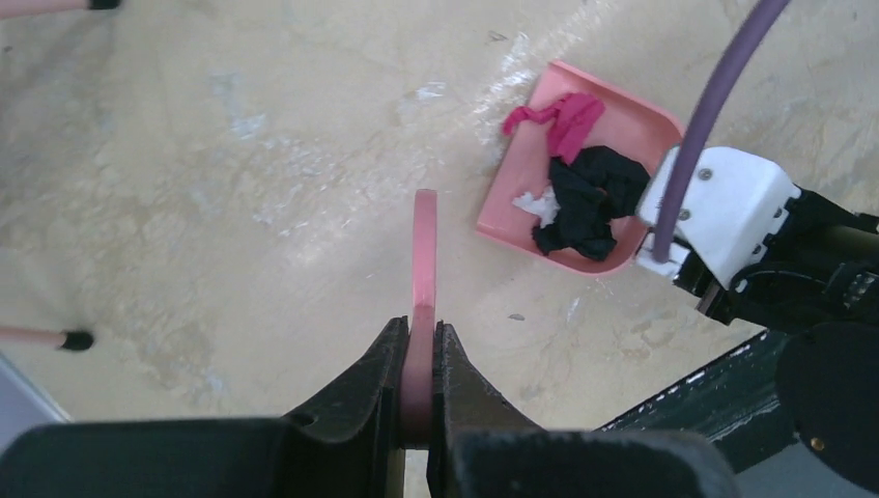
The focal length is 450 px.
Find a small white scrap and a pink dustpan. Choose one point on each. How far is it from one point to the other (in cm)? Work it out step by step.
Small white scrap: pixel (541, 206), depth ≈ 35.8 cm
Pink dustpan: pixel (635, 129), depth ≈ 36.3 cm
Difference across the image ≈ 10.2 cm
Depth difference = 36.3 − 35.8 = 0.5 cm
Distance = √(difference across the image² + depth difference²) = √(10.2² + 0.5²) = 10.2 cm
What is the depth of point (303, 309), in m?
0.41
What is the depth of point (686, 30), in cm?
34.6
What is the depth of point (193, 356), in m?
0.43
